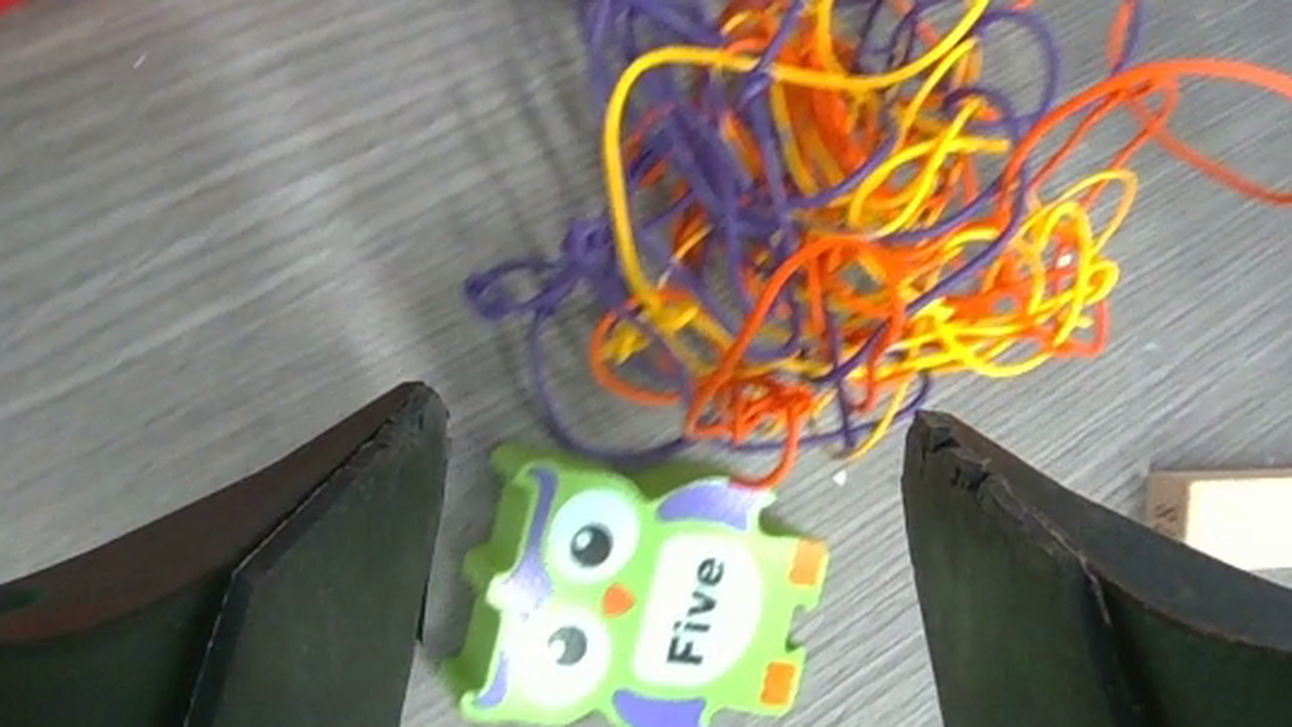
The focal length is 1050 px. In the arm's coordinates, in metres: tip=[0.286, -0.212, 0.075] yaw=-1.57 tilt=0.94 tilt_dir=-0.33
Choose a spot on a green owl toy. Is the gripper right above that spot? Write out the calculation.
Green owl toy: at (638, 583)
Going straight down, the gripper lands at: (544, 389)
Error right in the image ≈ 0.013 m
Error up in the image ≈ -0.036 m
Image right, in the arm's axes = (cos(yaw), sin(yaw)) = (cos(-1.57), sin(-1.57)) = (0.001, -1.000)
Image up, in the arm's axes = (-sin(yaw), cos(yaw)) = (1.000, 0.001)
Move = error right × image right + error up × image up = 0.013 × (0.001, -1.000) + (-0.036) × (1.000, 0.001) = (-0.036, -0.013) m
Target = tip + move = (0.286, -0.212) + (-0.036, -0.013) = (0.250, -0.225) m
Distance to move = √((-0.036)² + (-0.013)²) = 0.038 m
Lined up (within 0.02 m)? 0.038 ≥ 0.02, so no
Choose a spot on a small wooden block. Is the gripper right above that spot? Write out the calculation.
Small wooden block: at (1285, 518)
Going straight down, the gripper lands at: (544, 389)
Error right in the image ≈ 0.202 m
Error up in the image ≈ -0.041 m
Image right, in the arm's axes = (cos(yaw), sin(yaw)) = (cos(-1.57), sin(-1.57)) = (0.001, -1.000)
Image up, in the arm's axes = (-sin(yaw), cos(yaw)) = (1.000, 0.001)
Move = error right × image right + error up × image up = 0.202 × (0.001, -1.000) + (-0.041) × (1.000, 0.001) = (-0.041, -0.202) m
Target = tip + move = (0.286, -0.212) + (-0.041, -0.202) = (0.245, -0.414) m
Distance to move = √((-0.041)² + (-0.202)²) = 0.206 m
Lined up (within 0.02 m)? 0.206 ≥ 0.02, so no
